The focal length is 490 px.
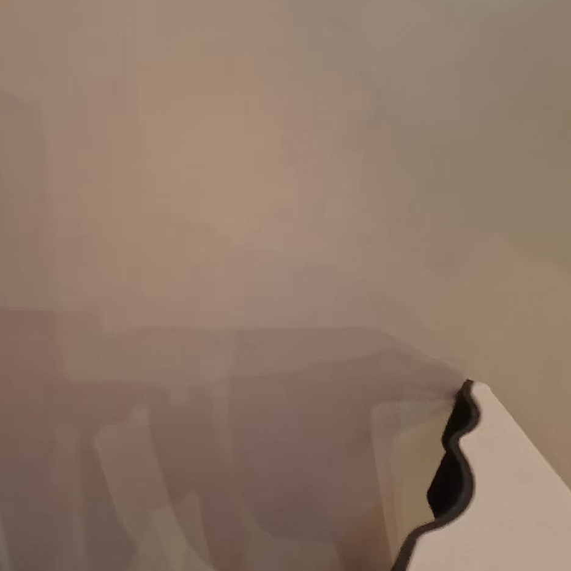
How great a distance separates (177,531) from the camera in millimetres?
118

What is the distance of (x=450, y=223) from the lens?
172 mm

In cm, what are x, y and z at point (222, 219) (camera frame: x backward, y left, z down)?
(-15.7, 2.1, -1.8)

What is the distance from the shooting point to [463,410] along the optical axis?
0.395ft

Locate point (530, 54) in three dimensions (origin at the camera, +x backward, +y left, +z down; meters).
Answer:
(-0.201, -0.072, -0.067)

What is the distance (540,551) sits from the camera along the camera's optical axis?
7.8 cm

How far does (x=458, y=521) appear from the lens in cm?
8.1

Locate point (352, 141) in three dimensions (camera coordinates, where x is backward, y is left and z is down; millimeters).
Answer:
(-176, -17, -41)

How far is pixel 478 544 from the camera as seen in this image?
77 millimetres

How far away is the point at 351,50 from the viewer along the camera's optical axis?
18.9 centimetres

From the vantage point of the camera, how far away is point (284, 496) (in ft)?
0.420

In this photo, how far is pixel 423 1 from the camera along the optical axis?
0.202 metres
